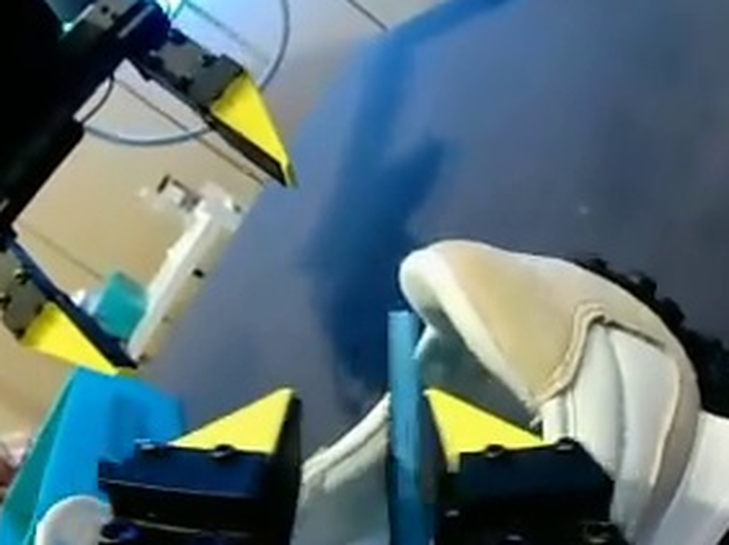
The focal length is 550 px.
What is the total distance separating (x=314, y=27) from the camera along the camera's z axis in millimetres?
1995

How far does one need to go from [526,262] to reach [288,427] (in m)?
0.064

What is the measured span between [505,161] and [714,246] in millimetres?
187

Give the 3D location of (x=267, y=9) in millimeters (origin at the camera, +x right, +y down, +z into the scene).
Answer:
(-377, -1001, 1898)

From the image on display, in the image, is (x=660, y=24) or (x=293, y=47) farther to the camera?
(x=293, y=47)

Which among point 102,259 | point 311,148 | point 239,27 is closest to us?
point 311,148

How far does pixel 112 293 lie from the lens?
5.685 feet

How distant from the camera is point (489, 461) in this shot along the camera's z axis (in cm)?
8.5

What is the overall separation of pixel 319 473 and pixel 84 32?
7.36 inches

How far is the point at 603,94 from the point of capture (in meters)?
0.296

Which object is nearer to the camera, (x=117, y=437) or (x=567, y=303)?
(x=567, y=303)

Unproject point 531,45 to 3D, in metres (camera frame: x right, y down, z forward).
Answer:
(0.139, -0.184, 0.407)

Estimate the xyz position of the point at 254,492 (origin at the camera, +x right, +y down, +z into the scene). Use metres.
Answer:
(-0.017, 0.035, 0.079)

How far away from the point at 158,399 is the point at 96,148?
172.9 cm

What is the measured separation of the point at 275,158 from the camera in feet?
0.591

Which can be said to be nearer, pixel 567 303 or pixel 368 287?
pixel 567 303

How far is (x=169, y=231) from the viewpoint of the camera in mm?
2183

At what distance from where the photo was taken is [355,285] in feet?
1.462

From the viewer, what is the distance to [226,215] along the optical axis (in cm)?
183.2

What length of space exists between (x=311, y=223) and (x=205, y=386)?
0.754ft

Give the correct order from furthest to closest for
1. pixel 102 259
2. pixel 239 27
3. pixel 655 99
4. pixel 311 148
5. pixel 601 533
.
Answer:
pixel 102 259 → pixel 239 27 → pixel 311 148 → pixel 655 99 → pixel 601 533

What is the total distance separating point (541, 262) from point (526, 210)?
0.632 ft

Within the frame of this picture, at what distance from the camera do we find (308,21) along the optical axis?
1.983 m
